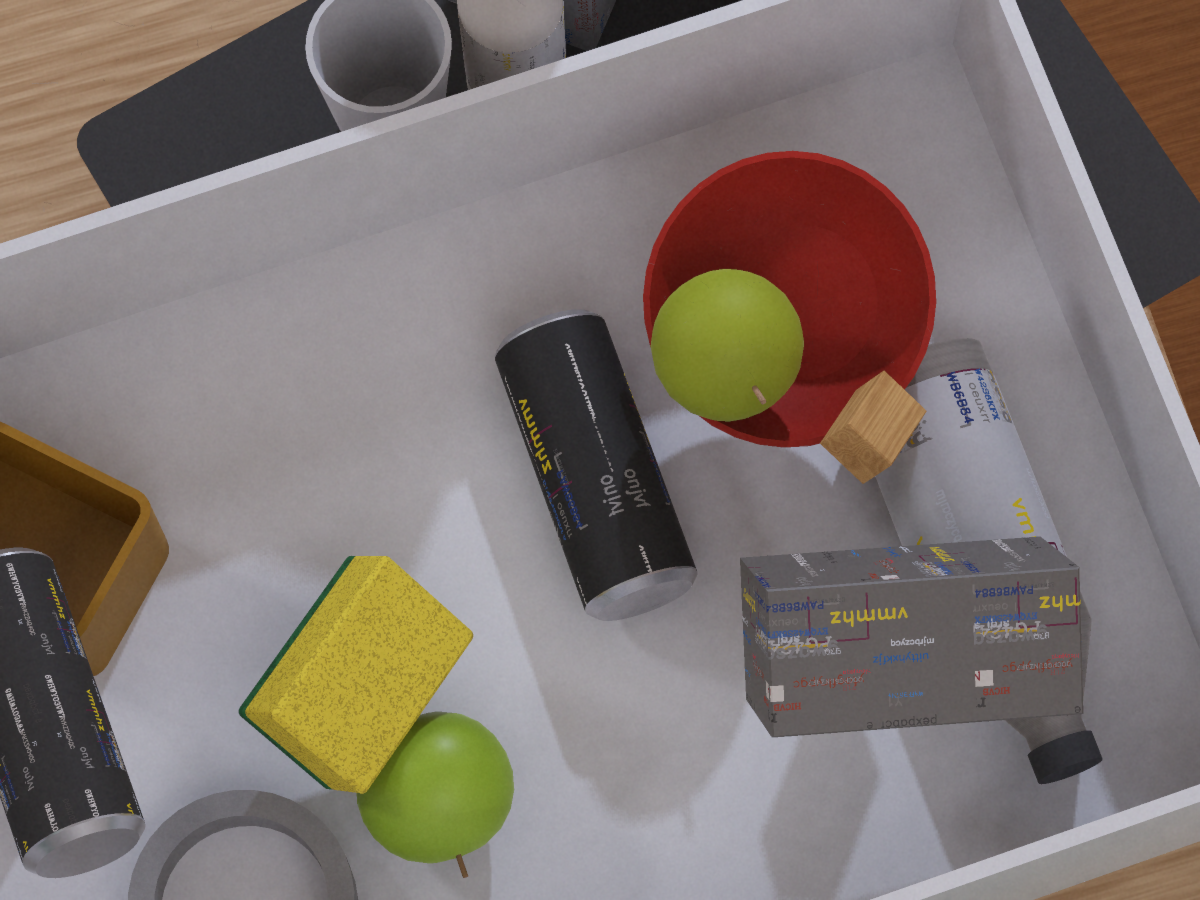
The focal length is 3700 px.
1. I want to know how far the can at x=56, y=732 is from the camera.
Approximately 5.0ft
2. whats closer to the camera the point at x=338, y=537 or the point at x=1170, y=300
The point at x=338, y=537
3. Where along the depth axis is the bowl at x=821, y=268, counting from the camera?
Approximately 5.4ft
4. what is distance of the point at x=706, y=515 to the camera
Approximately 5.5ft
